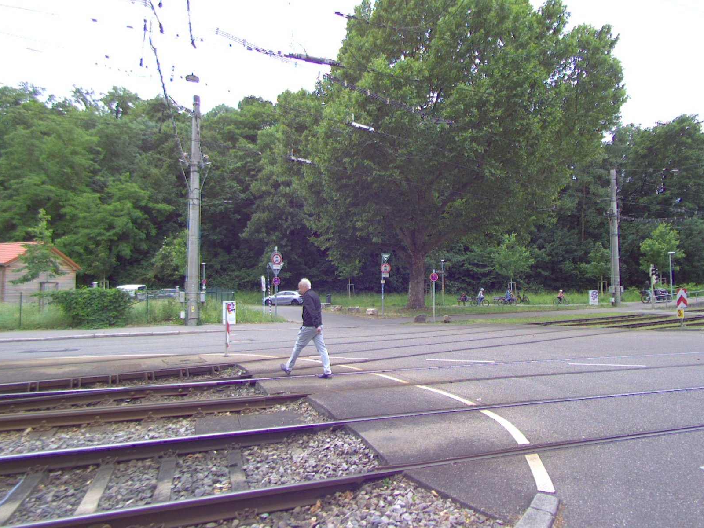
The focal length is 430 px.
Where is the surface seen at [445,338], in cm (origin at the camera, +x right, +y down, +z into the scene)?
(287, 218, 1319)

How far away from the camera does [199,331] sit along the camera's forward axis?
15958mm

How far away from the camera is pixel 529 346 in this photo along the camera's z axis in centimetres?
1129

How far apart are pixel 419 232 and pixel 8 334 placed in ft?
74.5

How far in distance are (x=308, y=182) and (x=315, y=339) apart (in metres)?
25.8

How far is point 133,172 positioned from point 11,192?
602 inches

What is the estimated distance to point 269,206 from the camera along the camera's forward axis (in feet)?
162

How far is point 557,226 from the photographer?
5141cm

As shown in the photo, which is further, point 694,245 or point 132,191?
point 132,191

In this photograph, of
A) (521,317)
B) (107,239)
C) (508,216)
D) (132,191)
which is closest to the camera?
(521,317)

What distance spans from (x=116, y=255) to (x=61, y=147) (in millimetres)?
13928

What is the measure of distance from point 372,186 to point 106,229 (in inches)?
1460

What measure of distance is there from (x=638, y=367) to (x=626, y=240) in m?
45.4

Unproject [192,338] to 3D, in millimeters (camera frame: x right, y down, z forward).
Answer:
(-5032, 2250, 13670)

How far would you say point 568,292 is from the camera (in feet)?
133

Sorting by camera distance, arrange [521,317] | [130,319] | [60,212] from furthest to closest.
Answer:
[60,212], [521,317], [130,319]

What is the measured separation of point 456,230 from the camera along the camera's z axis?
33.7 metres

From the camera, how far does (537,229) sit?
51417 millimetres

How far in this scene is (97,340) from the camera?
13.5 metres

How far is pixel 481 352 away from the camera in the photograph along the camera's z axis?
1031cm

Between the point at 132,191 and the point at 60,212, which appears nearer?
the point at 132,191

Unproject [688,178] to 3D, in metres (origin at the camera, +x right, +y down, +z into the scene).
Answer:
(35.29, -8.64, 45.65)

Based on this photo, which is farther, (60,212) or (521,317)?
(60,212)
